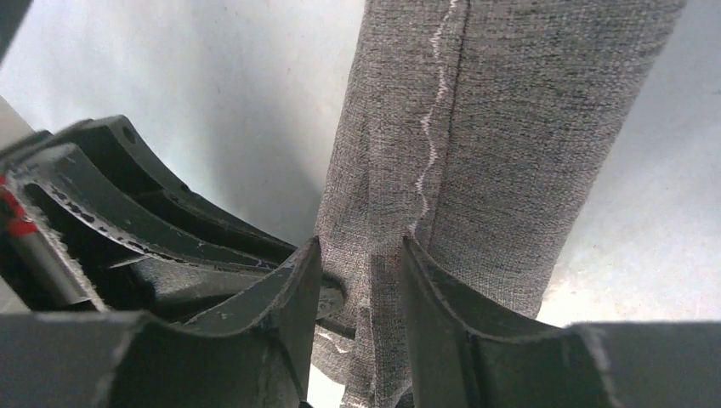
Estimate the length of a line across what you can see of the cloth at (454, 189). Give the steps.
Real span ≈ 8.7 cm
Edge pixels: (332, 161), (575, 217)
Apparent span = sqrt((575 - 332)^2 + (217 - 161)^2) = 249 px
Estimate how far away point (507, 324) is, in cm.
6.7
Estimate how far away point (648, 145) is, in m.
0.113
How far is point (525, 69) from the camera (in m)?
0.096
